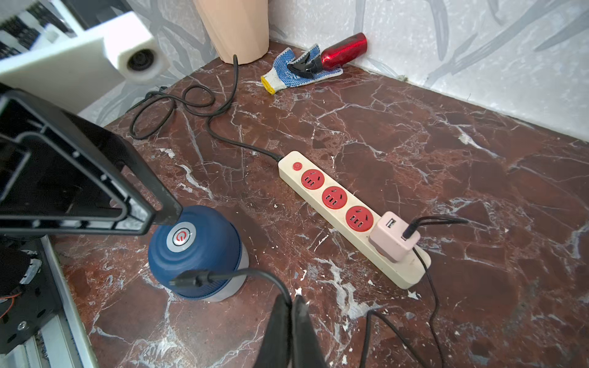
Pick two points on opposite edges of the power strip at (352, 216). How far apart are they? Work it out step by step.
Actual span ≈ 5.2 cm
Edge pixels: (339, 231), (364, 204)
Span in the image = √((364 - 339)² + (231 - 204)²) = 37 px
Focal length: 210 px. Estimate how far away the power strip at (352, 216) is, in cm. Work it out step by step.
Distance from the camera = focal length · actual span / span in the image = 210 · 5.2 / 37 = 29.5 cm
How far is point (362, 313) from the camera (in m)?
0.254
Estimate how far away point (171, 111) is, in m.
0.505
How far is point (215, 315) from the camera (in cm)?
26.9
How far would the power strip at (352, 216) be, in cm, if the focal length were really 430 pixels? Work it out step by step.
Distance from the camera = focal length · actual span / span in the image = 430 · 5.2 / 37 = 60.4 cm
